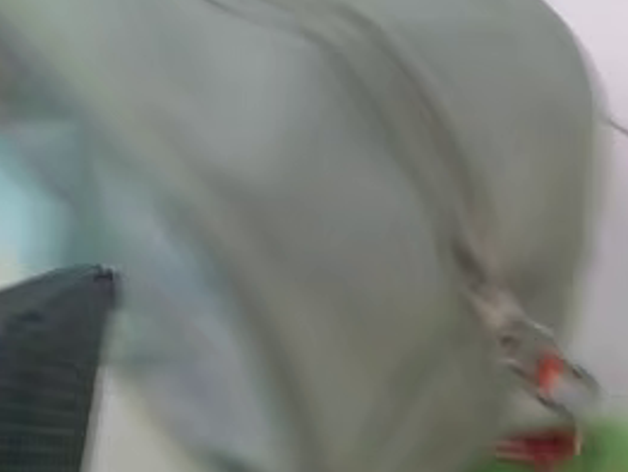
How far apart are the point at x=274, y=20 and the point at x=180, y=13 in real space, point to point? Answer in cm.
About 1.9 cm.
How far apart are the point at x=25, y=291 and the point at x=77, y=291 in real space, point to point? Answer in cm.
About 0.5 cm.
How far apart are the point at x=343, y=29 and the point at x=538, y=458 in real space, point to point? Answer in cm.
About 12.6 cm.
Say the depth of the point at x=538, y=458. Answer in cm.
Estimated at 24.2 cm.
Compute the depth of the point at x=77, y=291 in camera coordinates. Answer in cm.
Approximately 9.3 cm.
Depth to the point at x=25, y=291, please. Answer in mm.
Around 90 mm.
